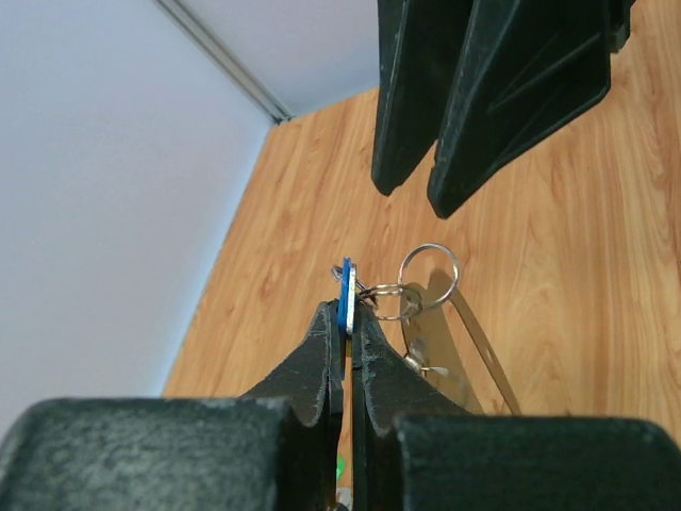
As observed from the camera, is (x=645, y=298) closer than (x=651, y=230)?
Yes

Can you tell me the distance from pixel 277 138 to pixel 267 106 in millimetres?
99

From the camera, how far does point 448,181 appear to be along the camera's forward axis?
159 millimetres

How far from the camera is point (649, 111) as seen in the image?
437 millimetres

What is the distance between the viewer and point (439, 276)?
0.487m

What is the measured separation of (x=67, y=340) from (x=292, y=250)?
320 mm

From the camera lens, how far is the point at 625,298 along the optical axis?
1.199ft

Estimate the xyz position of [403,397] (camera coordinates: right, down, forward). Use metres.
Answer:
(0.011, 0.024, 0.078)

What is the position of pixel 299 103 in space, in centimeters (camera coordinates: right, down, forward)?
(-8.2, -30.4, 92.8)

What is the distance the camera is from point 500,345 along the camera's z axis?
40.8cm

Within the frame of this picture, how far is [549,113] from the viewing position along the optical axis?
170mm

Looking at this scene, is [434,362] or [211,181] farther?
[211,181]

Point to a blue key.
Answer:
(347, 291)

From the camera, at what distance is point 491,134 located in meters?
0.161

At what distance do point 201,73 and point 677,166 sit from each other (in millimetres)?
739

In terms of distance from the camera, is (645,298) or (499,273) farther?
(499,273)

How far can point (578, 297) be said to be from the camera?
1.276ft

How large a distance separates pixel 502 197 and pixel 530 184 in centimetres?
3.0
